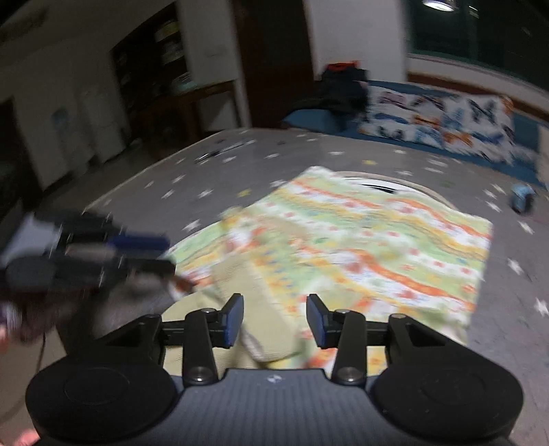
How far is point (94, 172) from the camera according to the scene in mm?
3335

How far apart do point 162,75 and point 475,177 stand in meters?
4.003

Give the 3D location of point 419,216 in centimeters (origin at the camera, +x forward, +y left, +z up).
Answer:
(29.0, -18.6, 2.6)

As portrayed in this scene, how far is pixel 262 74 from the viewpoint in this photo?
2.234 meters

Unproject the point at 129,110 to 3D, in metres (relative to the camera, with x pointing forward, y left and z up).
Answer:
(3.638, 2.627, 2.296)

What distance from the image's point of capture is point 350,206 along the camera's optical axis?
1.147 feet

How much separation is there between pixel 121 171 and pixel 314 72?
272.1cm

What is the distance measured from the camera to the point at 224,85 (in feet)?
7.716

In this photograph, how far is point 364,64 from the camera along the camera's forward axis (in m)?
1.650

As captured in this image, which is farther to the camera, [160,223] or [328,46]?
[328,46]

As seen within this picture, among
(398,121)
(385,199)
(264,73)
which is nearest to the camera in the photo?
(385,199)

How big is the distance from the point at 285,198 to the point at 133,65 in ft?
14.895

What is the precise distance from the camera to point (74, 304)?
0.257 m

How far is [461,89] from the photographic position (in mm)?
1437

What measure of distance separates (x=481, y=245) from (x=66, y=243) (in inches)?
17.65

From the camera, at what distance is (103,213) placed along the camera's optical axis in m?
0.456

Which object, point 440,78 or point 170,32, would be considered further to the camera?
point 170,32

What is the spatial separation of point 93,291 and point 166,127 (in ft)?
13.075

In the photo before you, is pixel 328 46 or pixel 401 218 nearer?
pixel 401 218

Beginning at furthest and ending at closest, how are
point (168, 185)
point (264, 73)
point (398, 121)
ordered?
point (264, 73), point (398, 121), point (168, 185)

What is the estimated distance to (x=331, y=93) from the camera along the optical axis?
140.4cm

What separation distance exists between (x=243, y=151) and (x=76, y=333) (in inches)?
20.39

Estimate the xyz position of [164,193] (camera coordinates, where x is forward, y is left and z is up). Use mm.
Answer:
(470, 221, 87)
